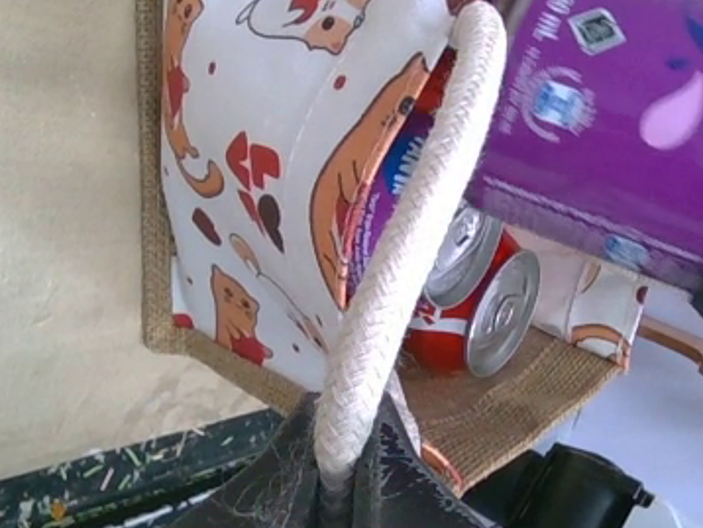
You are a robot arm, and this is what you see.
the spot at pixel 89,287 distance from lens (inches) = 11.3
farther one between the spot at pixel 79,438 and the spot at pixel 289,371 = spot at pixel 79,438
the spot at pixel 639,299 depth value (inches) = 12.0
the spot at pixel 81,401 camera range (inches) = 12.0
